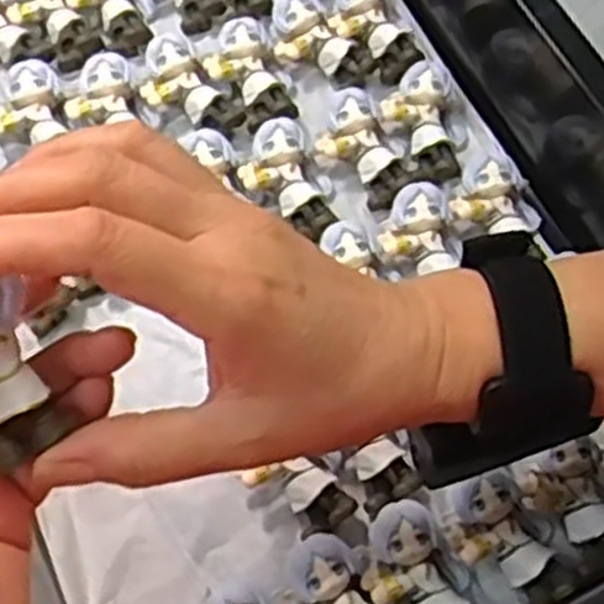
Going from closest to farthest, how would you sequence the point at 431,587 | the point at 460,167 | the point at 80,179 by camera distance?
the point at 80,179, the point at 431,587, the point at 460,167

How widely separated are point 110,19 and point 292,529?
27.1 cm

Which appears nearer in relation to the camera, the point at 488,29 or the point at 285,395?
the point at 285,395

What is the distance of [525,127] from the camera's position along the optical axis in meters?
0.472

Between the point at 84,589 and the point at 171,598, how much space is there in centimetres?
3.3

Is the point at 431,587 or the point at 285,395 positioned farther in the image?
the point at 431,587

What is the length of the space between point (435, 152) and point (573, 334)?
187mm

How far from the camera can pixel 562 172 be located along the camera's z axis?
45.5 cm

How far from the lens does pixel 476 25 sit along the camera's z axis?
493 millimetres

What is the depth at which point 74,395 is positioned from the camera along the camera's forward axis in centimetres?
27.7

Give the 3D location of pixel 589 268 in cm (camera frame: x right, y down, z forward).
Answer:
(9.2, -1.1, 30.3)

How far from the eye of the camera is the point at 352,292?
284 millimetres

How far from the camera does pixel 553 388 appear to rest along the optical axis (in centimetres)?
28.9

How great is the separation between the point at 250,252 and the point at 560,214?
0.241 m

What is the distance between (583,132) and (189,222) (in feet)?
0.852

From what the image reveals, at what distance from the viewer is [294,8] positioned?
0.484m

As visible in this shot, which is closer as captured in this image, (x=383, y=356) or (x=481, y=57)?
(x=383, y=356)

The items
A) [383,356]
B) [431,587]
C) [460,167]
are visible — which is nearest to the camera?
[383,356]

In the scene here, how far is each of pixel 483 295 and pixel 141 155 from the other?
0.372 feet

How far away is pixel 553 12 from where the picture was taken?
1.344 ft

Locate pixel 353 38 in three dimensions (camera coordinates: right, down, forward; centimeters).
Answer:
(2.7, -13.5, 49.3)

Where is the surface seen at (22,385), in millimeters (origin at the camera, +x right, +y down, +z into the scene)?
(-74, 22, 265)

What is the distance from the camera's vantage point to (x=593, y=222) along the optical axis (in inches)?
17.72
